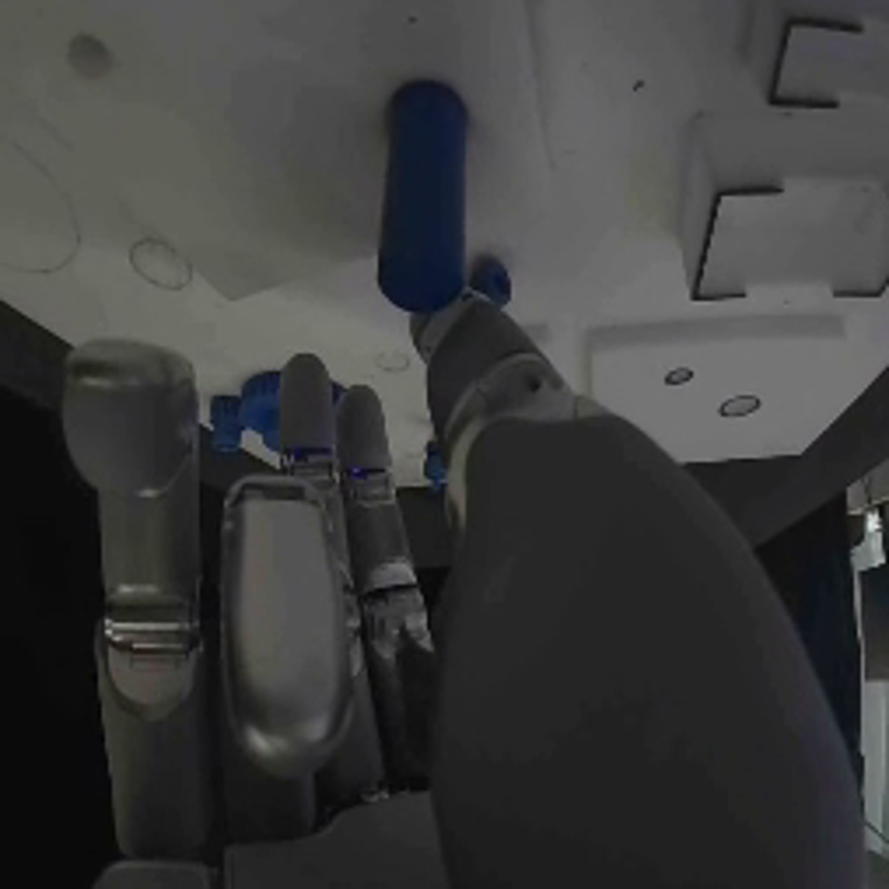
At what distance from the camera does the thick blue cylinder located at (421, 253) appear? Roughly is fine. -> I'd estimate 0.07 m.
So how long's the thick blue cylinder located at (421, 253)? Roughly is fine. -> I'd say 0.04 m.
